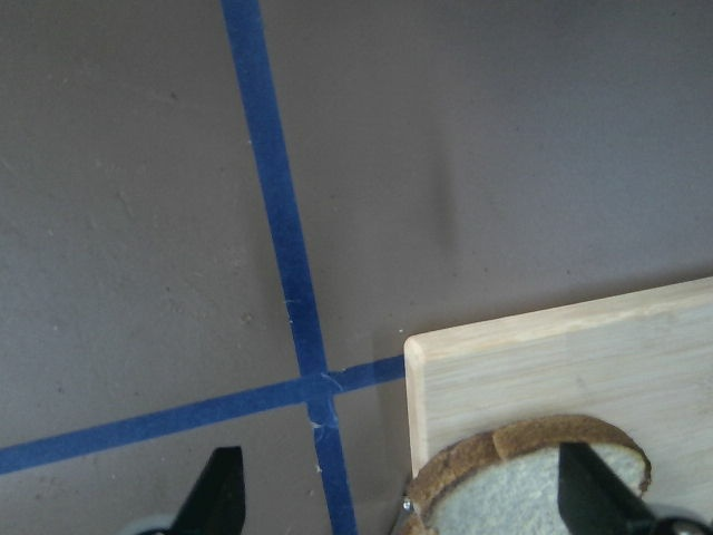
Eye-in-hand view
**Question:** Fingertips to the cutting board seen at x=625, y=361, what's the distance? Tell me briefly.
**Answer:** Right now, the cutting board seen at x=625, y=361 is 3.8 in from the gripper tips.

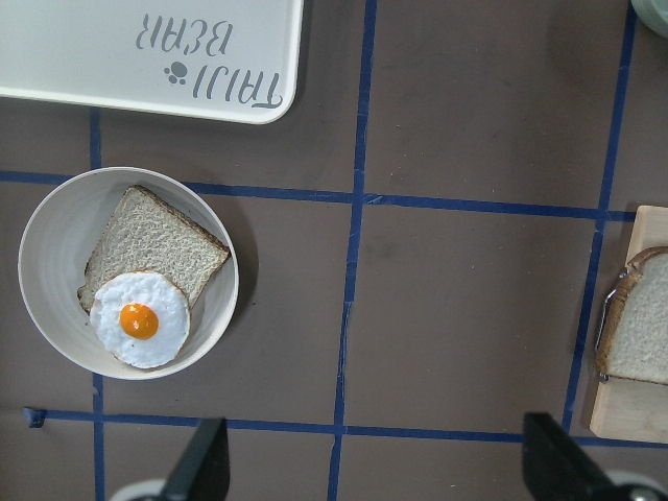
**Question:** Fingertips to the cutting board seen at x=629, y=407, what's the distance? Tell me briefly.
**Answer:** Right now, the cutting board seen at x=629, y=407 is 17.5 in from the gripper tips.

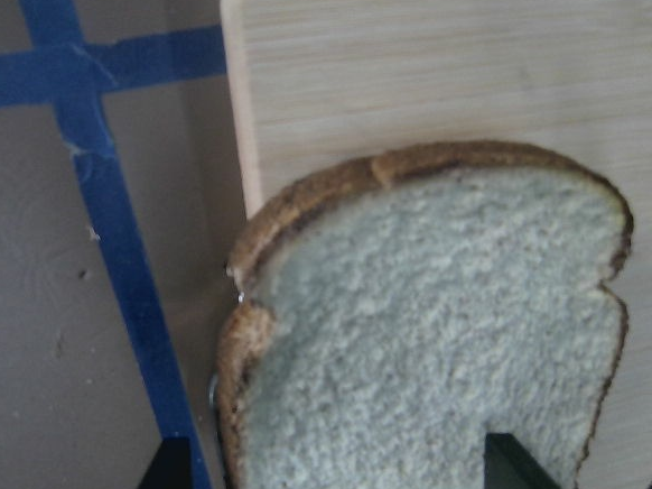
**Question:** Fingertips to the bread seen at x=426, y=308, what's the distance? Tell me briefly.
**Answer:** Right now, the bread seen at x=426, y=308 is 2.6 in from the gripper tips.

